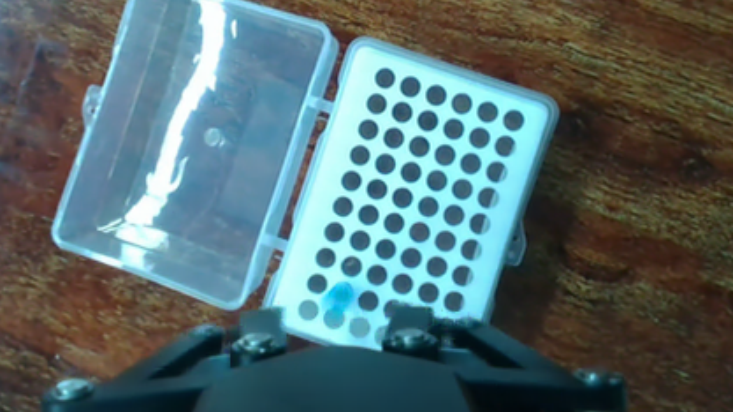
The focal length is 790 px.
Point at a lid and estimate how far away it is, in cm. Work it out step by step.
Position in the image: (185, 171)
Endpoints: (148, 276), (237, 0)
Size in pixels = sqrt((237 - 148)**2 + (276 - 0)**2) = 290 px
Actual size ~ 12.7 cm
Distance = focal length * actual size / size in pixels = 790 * 12.7 / 290 = 34.6 cm
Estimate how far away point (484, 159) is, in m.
0.307
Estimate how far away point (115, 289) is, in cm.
36.6
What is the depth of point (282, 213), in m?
0.322
